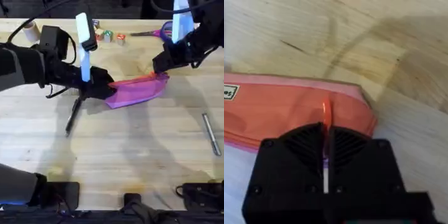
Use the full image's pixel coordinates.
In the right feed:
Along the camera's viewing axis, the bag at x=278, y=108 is 23 centimetres out.
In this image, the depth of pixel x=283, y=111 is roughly 22 centimetres.
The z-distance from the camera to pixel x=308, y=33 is 26 centimetres.
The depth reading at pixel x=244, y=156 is 33 centimetres.
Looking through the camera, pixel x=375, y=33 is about 25 centimetres away.
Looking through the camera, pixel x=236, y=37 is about 28 centimetres away.
